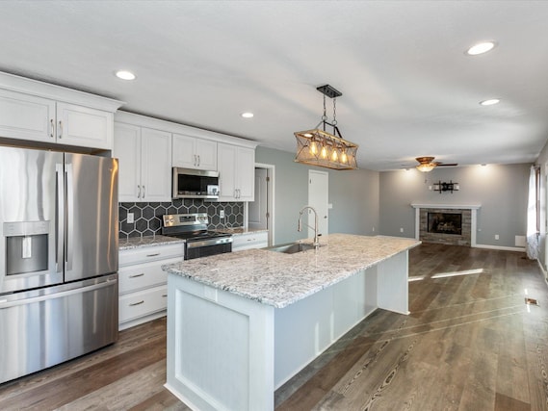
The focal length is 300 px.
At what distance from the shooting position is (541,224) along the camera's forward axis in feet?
18.8

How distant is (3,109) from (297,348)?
2814 millimetres

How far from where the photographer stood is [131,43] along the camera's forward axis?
1818mm

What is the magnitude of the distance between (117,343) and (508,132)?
534cm

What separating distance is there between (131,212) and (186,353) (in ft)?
7.06

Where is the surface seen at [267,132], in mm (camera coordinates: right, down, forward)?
(-99, -1017, 4183)

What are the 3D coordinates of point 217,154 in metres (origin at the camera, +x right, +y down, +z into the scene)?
(-0.80, -0.71, 4.18)

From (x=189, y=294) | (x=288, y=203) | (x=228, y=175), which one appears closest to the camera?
(x=189, y=294)

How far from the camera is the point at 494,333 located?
3.05 meters

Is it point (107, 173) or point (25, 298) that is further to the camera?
point (107, 173)

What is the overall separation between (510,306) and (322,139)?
11.0ft

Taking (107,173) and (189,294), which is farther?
(107,173)

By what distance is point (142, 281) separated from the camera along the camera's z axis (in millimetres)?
3042

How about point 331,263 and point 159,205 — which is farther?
point 159,205

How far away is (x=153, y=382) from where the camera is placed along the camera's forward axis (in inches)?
83.9

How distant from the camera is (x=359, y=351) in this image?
8.68ft

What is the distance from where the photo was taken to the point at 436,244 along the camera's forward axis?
28.7ft

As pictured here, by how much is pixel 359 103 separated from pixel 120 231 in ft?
9.74

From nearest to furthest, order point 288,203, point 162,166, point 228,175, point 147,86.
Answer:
point 147,86
point 162,166
point 228,175
point 288,203

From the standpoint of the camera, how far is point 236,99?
285 cm

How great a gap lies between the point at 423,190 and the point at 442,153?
3.32 meters

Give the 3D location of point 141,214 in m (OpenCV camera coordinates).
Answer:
(-1.64, 0.11, 3.65)

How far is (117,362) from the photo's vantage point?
2376 millimetres
